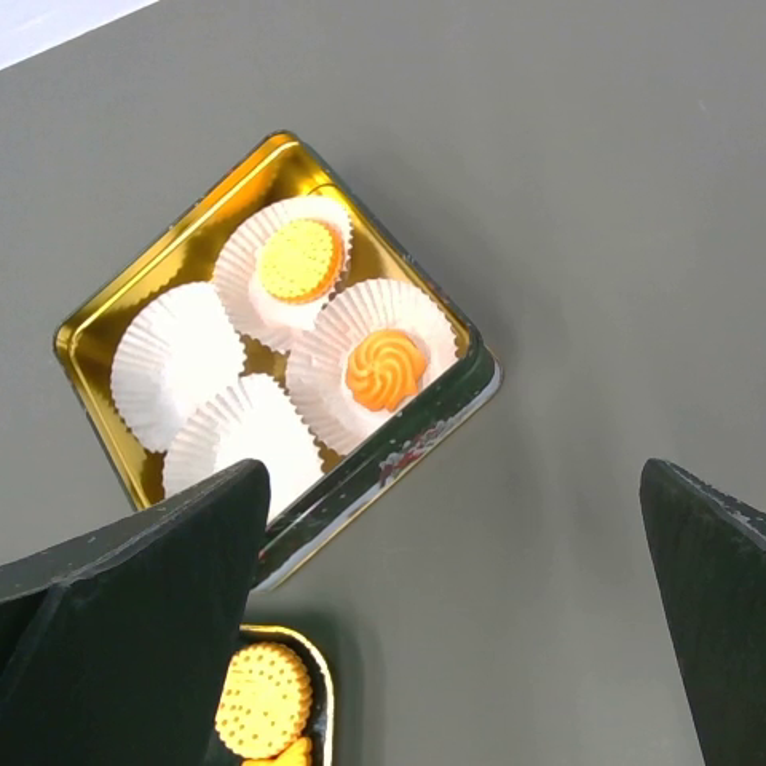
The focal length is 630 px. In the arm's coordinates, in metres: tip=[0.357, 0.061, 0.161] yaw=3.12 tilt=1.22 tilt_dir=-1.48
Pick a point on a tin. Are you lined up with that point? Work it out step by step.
Tin: at (283, 168)
Going straight down, the gripper lands at: (551, 535)
Gap right in the image ≈ -0.129 m
Gap up in the image ≈ 0.193 m
Image right, in the arm's axes = (cos(yaw), sin(yaw)) = (cos(3.12), sin(3.12)) = (-1.000, 0.022)
Image up, in the arm's axes = (-sin(yaw), cos(yaw)) = (-0.022, -1.000)
Move = gap right × image right + gap up × image up = -0.129 × (-1.000, 0.022) + 0.193 × (-0.022, -1.000) = (0.125, -0.196) m
New position = tip + move = (0.357, 0.061) + (0.125, -0.196) = (0.482, -0.135) m
Length of the move = √(0.125² + (-0.196)²) = 0.232 m
Lined up (within 0.02 m)? 0.232 ≥ 0.02, so no
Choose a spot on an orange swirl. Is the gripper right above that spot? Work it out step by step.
Orange swirl: at (385, 371)
Going straight down, the gripper lands at: (551, 535)
Gap right in the image ≈ -0.076 m
Gap up in the image ≈ 0.080 m
Image right, in the arm's axes = (cos(yaw), sin(yaw)) = (cos(3.12), sin(3.12)) = (-1.000, 0.022)
Image up, in the arm's axes = (-sin(yaw), cos(yaw)) = (-0.022, -1.000)
Move = gap right × image right + gap up × image up = -0.076 × (-1.000, 0.022) + 0.080 × (-0.022, -1.000) = (0.074, -0.082) m
New position = tip + move = (0.357, 0.061) + (0.074, -0.082) = (0.431, -0.021) m
Length of the move = √(0.074² + (-0.082)²) = 0.110 m
Lined up (within 0.02 m)? 0.110 ≥ 0.02, so no
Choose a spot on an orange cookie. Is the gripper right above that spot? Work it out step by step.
Orange cookie: at (265, 698)
Going straight down, the gripper lands at: (551, 535)
Gap right in the image ≈ -0.132 m
Gap up in the image ≈ -0.070 m
Image right, in the arm's axes = (cos(yaw), sin(yaw)) = (cos(3.12), sin(3.12)) = (-1.000, 0.022)
Image up, in the arm's axes = (-sin(yaw), cos(yaw)) = (-0.022, -1.000)
Move = gap right × image right + gap up × image up = -0.132 × (-1.000, 0.022) + (-0.070) × (-0.022, -1.000) = (0.134, 0.067) m
New position = tip + move = (0.357, 0.061) + (0.134, 0.067) = (0.491, 0.128) m
Length of the move = √(0.134² + 0.067²) = 0.150 m
Lined up (within 0.02 m)? 0.150 ≥ 0.02, so no
